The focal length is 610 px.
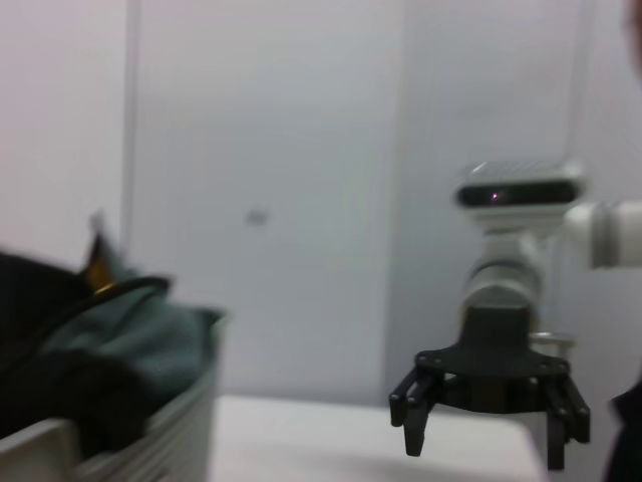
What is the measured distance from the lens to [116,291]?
45.9 cm

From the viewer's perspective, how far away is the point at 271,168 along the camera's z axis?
2.941ft

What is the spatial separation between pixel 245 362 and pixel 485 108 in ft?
2.618

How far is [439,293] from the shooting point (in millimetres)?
1387

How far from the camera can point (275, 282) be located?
0.908 metres

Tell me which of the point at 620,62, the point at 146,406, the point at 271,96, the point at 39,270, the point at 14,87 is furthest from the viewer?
the point at 620,62

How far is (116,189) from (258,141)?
0.712 ft

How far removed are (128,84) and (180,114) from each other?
8.4 cm

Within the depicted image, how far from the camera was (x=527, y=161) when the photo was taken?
1.356 metres

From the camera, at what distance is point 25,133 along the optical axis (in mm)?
681

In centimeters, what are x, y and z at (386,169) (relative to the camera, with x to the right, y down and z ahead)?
(10.5, -10.9, 88.3)

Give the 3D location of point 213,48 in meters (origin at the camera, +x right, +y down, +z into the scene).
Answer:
(-0.145, -0.280, 0.880)

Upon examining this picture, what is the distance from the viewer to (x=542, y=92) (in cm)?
133.5

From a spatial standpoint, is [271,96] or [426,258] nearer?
[271,96]

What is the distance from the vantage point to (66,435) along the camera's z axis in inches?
12.65

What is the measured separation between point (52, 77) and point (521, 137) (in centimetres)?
98.4

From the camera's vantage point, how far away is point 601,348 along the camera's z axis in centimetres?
137.9

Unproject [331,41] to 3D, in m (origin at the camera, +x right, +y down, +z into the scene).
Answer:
(0.024, -0.285, 0.864)

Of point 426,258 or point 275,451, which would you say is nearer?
point 275,451

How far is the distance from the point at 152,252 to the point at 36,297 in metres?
0.482

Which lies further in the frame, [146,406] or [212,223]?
[212,223]

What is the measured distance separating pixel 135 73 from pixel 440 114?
0.710 metres

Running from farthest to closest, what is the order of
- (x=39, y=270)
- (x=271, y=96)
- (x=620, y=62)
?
(x=620, y=62) → (x=271, y=96) → (x=39, y=270)
